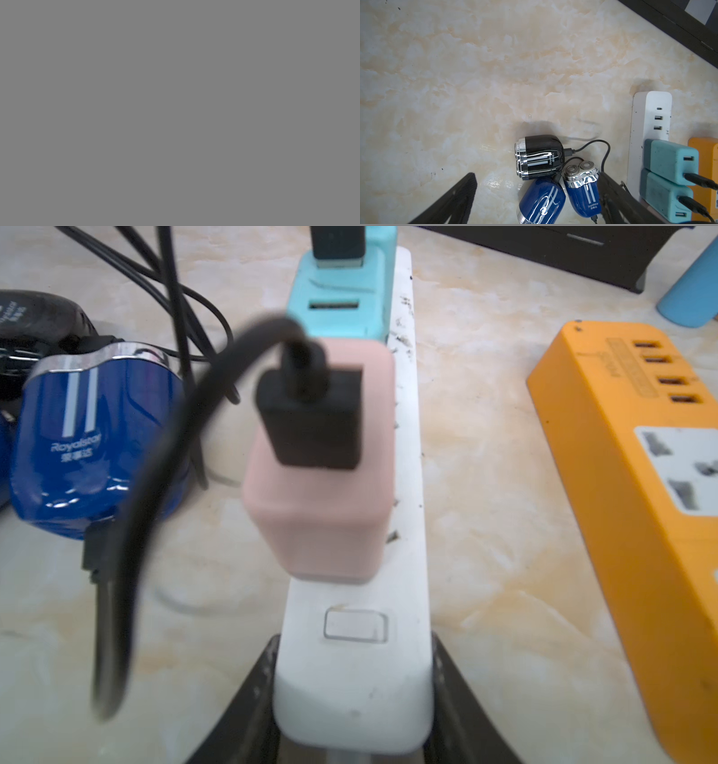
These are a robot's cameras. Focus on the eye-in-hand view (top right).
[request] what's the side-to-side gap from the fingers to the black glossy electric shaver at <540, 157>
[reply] right: 0.4cm
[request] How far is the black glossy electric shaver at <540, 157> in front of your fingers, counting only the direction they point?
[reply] 6.1cm
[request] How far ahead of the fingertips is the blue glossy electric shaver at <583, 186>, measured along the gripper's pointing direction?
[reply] 4.6cm
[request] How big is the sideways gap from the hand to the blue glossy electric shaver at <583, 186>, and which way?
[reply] right: 6.3cm
